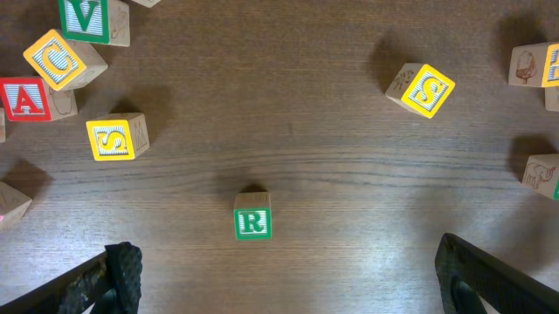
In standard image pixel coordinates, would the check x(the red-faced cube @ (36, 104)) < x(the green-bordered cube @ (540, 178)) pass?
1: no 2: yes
2

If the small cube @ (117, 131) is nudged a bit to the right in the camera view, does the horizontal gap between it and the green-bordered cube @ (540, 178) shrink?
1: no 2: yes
2

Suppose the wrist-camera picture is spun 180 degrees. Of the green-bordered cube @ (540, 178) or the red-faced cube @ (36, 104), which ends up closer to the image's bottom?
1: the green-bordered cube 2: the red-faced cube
2

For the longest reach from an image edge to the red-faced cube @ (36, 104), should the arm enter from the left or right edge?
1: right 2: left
1

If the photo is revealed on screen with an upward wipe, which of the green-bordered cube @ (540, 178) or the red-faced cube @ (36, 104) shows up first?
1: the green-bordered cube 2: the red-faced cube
1

